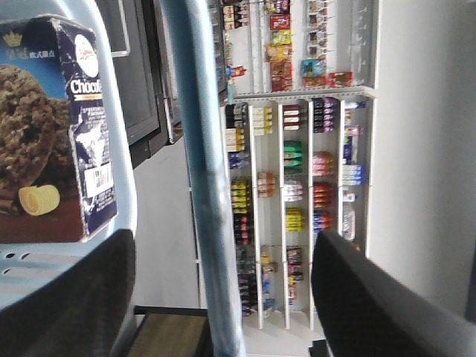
Pushing the light blue basket @ column 124, row 186 from its left side in the image, would it travel toward the middle or the edge of the photo?
Options: the edge | the middle

the middle

Which half of the picture would contain the light blue basket @ column 124, row 186, right or left, after a flip that keeps the left and right edges where they are?
Options: right | left

left

